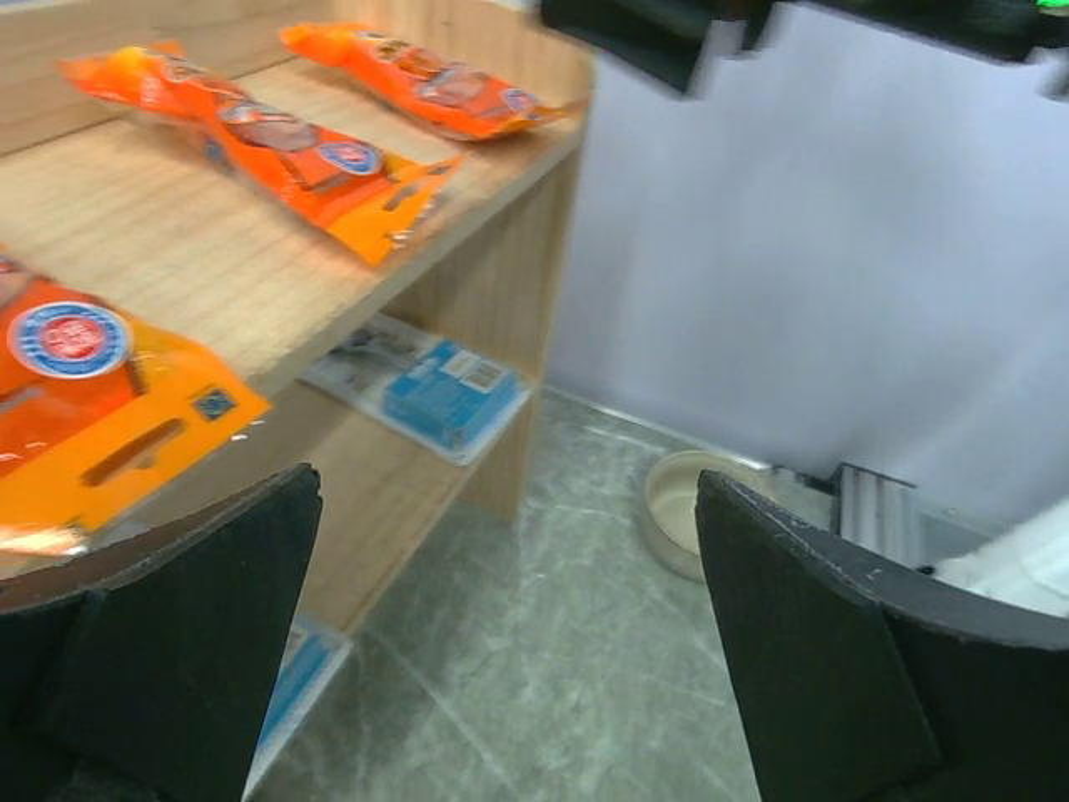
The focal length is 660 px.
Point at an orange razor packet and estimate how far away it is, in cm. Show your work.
Position in the image: (358, 191)
Edge pixels: (61, 68), (425, 215)
Apparent span = √((425 - 61)² + (215 - 68)²) = 393 px
Actual span ≈ 17.0 cm
Depth = focal length · actual span / apparent span = 660 · 17.0 / 393 = 28.5 cm
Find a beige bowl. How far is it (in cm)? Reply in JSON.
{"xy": [670, 527], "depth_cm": 71.9}
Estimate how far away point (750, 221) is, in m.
0.68
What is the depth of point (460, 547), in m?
0.67
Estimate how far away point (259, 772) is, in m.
0.32
